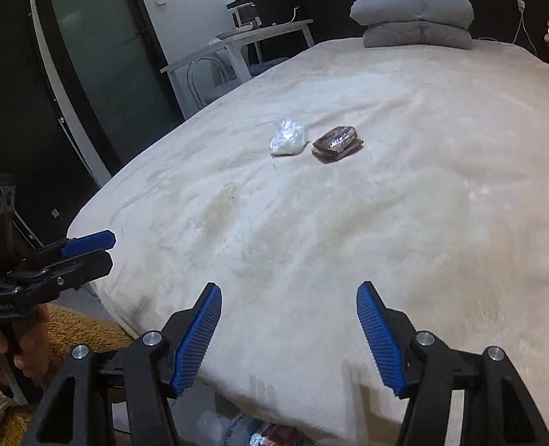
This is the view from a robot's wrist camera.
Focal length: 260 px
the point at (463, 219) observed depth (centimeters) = 19.5
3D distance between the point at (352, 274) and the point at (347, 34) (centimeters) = 195.1
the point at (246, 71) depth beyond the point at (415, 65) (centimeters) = 52.7
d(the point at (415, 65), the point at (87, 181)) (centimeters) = 141.6
